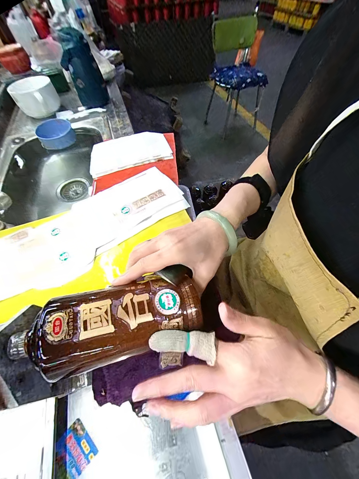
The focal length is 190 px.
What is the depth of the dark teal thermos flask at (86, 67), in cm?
67.8
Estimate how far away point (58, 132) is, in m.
0.596
